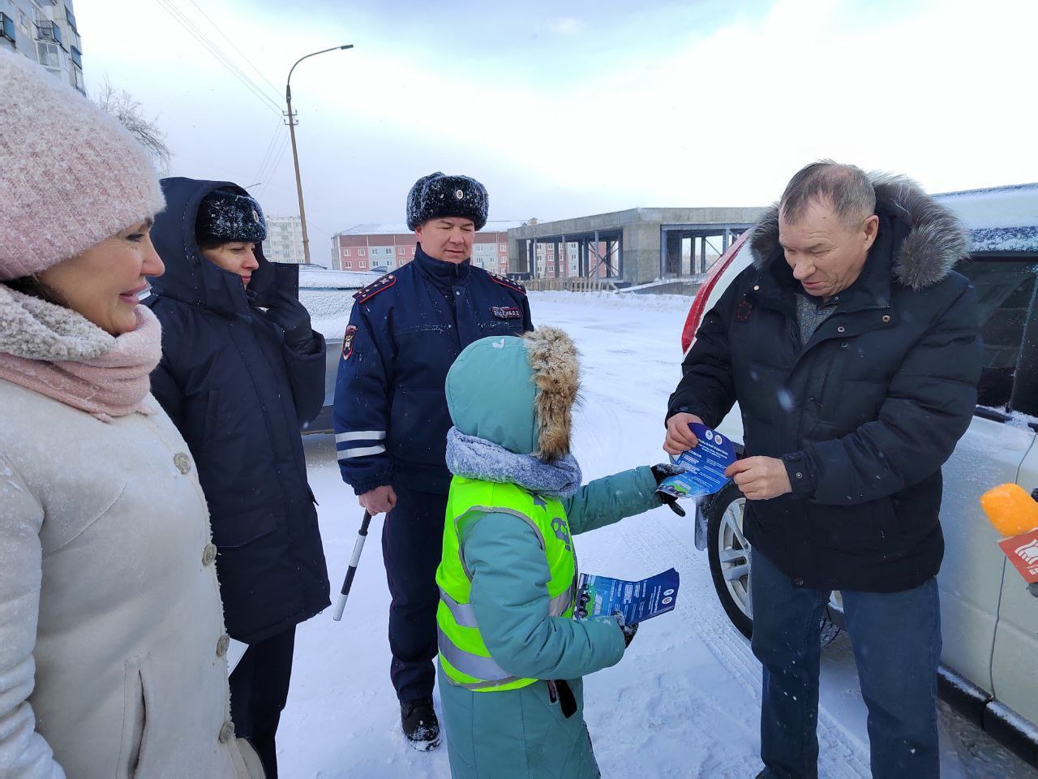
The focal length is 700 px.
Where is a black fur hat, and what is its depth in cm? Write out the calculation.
Location: (447, 200)
Edges: (407, 200), (488, 199)
Span in the image = sqrt((488 - 407)**2 + (200 - 199)**2) = 81 px
True span ~ 24.7 cm
Depth = focal length * true span / span in the image = 700 * 24.7 / 81 = 213.5 cm
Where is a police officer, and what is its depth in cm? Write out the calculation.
Location: (418, 414)
Edges: (413, 746), (438, 173)
Span in the image = sqrt((438 - 413)**2 + (746 - 173)**2) = 574 px
True span ~ 171.1 cm
Depth = focal length * true span / span in the image = 700 * 171.1 / 574 = 208.7 cm
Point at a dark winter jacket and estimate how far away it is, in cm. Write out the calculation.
Location: (242, 419)
Edges: (189, 178), (285, 627)
Span in the image = sqrt((285 - 189)**2 + (627 - 178)**2) = 459 px
True span ~ 104.6 cm
Depth = focal length * true span / span in the image = 700 * 104.6 / 459 = 159.5 cm
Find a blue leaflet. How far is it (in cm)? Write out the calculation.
Location: (626, 596)
Edges: (577, 600), (677, 593)
Span in the image = sqrt((677 - 577)**2 + (600 - 593)**2) = 100 px
True span ~ 20.5 cm
Depth = focal length * true span / span in the image = 700 * 20.5 / 100 = 143.5 cm
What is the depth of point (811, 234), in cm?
157.1
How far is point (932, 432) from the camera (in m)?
1.474
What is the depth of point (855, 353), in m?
1.548
